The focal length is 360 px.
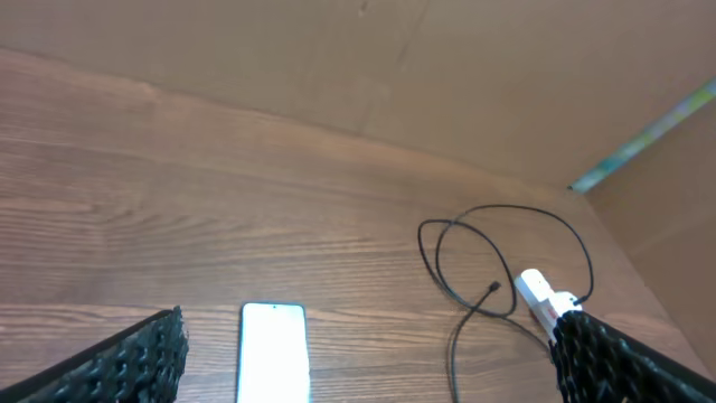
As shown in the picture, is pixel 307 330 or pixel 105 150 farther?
pixel 105 150

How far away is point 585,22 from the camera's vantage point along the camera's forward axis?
0.644 meters

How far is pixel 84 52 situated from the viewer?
1.733ft

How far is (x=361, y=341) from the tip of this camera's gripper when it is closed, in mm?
394

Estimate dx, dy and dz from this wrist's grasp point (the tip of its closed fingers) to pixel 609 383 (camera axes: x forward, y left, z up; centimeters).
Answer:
(-2.7, -4.9, -0.1)

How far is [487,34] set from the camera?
0.627 metres

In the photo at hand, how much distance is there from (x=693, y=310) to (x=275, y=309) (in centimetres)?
93.8

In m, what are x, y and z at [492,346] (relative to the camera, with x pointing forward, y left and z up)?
(0.551, -0.204, -0.220)

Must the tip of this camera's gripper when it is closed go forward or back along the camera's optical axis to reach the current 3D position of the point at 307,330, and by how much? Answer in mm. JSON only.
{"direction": "forward", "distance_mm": 342}

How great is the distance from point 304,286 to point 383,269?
0.431 feet

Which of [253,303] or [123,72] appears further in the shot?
[123,72]

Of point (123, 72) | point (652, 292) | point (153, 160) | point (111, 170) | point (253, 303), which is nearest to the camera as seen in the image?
point (253, 303)

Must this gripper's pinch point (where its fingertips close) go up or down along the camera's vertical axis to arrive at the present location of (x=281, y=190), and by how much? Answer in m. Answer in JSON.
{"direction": "up", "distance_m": 0.051}

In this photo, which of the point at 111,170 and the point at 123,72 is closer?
the point at 111,170

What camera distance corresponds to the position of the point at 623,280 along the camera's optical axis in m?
0.857

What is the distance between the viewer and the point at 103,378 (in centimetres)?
6.6

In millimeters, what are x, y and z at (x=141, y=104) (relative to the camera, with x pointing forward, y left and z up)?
(543, 327, 147)

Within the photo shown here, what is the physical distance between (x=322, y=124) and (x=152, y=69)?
0.296m

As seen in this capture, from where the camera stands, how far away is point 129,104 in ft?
1.746

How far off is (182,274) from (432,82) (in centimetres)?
53.1

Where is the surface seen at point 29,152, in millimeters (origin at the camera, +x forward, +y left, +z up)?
(424, 388, 58)

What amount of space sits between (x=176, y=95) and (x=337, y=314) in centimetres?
43.1

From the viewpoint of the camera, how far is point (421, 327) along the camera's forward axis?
1.689 feet

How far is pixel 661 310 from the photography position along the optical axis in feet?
2.767

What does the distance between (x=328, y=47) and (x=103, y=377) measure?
0.601 m

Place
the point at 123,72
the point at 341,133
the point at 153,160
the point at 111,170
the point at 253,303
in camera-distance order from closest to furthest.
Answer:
the point at 253,303 < the point at 111,170 < the point at 153,160 < the point at 123,72 < the point at 341,133

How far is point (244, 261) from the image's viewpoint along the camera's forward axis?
45.9 centimetres
